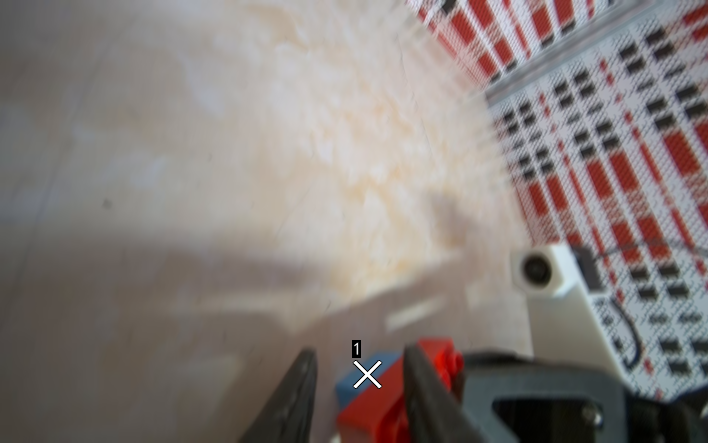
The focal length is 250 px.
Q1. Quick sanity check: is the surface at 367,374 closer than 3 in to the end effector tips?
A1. Yes.

